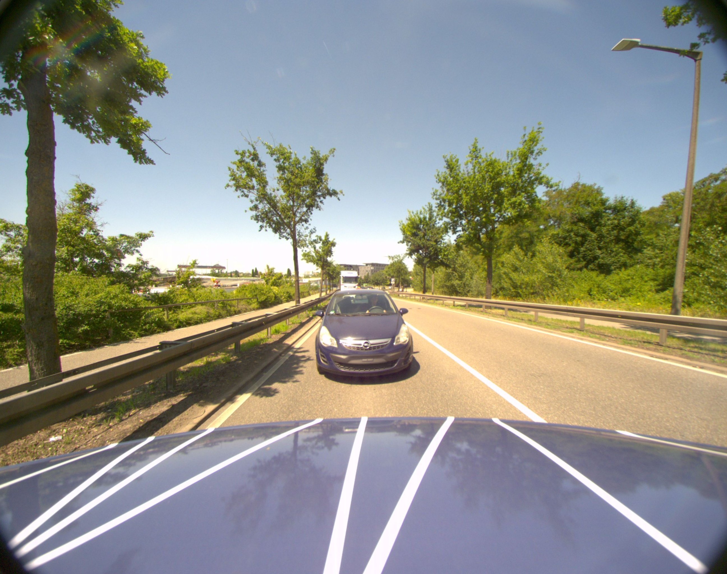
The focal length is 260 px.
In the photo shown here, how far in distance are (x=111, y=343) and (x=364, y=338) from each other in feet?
22.7

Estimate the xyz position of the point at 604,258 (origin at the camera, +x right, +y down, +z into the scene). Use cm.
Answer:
(2170, -282, 2312)

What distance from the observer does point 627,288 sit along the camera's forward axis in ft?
55.0

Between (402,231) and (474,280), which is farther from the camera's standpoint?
(474,280)

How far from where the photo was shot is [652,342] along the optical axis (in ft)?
21.9

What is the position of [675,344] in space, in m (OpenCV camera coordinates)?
(7.76, 1.36, 6.37)

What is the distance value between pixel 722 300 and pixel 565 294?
802 centimetres

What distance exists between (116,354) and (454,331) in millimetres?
9507

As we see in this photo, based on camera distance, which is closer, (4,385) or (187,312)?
(4,385)

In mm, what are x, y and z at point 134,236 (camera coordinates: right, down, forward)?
(-8843, -2030, 9789)

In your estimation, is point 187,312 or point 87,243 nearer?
point 87,243

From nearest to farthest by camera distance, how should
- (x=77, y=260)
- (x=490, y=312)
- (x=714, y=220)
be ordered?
(x=77, y=260)
(x=490, y=312)
(x=714, y=220)

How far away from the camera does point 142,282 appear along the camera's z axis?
9.36 metres

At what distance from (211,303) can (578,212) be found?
3132 cm

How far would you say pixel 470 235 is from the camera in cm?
1397

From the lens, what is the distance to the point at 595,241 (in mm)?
23577

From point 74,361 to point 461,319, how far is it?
41.3ft

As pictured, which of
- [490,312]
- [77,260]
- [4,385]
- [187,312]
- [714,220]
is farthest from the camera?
[714,220]

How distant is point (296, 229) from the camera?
14.2 metres

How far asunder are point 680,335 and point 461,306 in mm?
13708

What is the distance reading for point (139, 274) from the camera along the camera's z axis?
10161 millimetres

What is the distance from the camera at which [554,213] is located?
89.5 ft

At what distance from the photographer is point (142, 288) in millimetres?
9366
